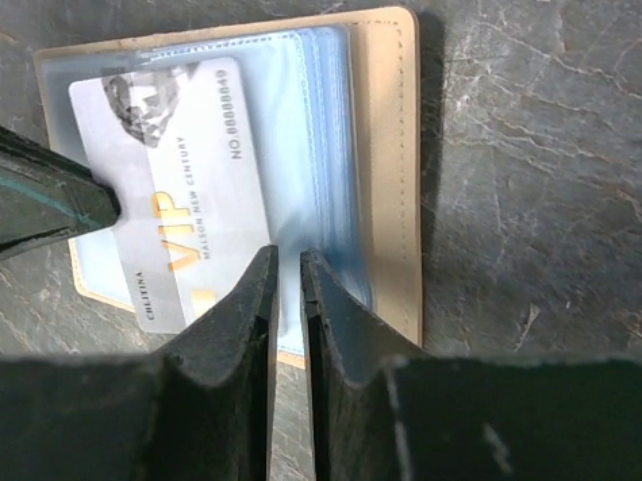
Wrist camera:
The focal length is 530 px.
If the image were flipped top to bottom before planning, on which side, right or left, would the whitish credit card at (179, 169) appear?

left

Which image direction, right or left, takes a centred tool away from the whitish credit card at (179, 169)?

right

